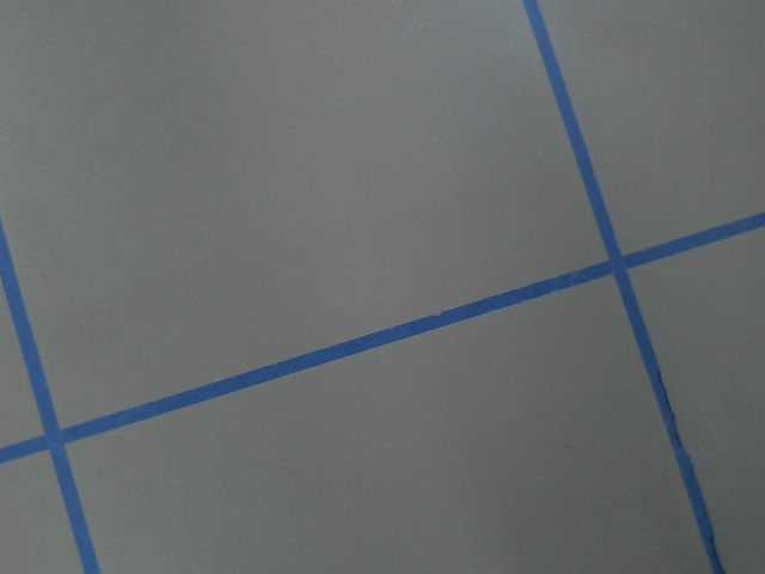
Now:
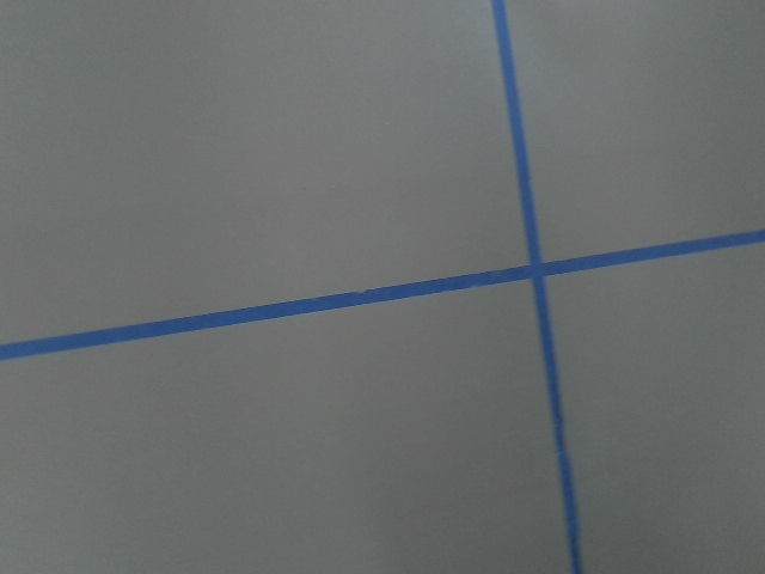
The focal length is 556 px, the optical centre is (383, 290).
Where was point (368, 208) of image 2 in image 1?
[432, 229]
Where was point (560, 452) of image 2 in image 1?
[675, 452]
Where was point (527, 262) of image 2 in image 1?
[606, 257]
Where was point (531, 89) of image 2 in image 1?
[579, 78]
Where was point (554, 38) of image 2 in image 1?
[594, 22]
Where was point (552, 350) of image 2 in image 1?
[649, 345]
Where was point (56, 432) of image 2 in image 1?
[165, 497]
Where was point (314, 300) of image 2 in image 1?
[393, 330]
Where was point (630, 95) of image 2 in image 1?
[686, 64]
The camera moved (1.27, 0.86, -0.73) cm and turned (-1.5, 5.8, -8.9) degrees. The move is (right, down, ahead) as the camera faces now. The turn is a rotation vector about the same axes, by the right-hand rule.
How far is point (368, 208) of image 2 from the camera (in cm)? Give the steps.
In image 1: (432, 229)
Lens distortion: small
With the camera's turn undone = (432, 229) rotated by (1.5, -5.8, 8.9) degrees = (386, 219)
Parallax in x = 386 - 368 = 18 px
Pixels from centre = 386 - 383 = 3 px
Depth = (focal length * move right - pixels from centre * move ahead) / parallax = (556 * 1.27 - 3 * (-0.73)) / 18 = (706.12 - (-2.19)) / 18 = 708.31 / 18 = 39.4 cm
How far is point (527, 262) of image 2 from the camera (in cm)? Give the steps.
In image 1: (606, 257)
Lens distortion: small
With the camera's turn undone = (606, 257) rotated by (1.5, -5.8, 8.9) degrees = (547, 273)
Parallax in x = 547 - 527 = 20 px
Pixels from centre = 547 - 383 = 164 px
Depth = (focal length * move right - pixels from centre * move ahead) / parallax = (556 * 1.27 - 164 * (-0.73)) / 20 = (706.12 - (-119.72)) / 20 = 825.84 / 20 = 41.3 cm
